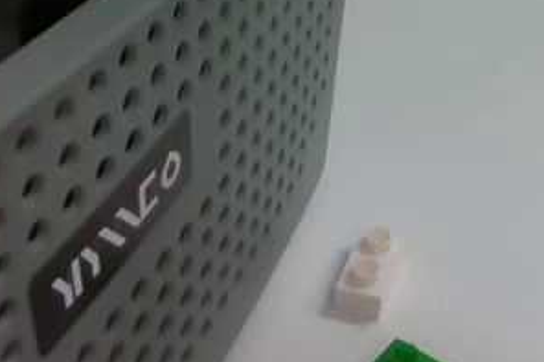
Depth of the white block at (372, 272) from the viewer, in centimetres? around 36.2 cm
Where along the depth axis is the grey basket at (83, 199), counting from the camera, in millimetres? around 214 mm
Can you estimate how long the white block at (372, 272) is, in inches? around 1.3 in
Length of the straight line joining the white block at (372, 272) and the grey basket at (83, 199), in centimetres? around 16.1 cm
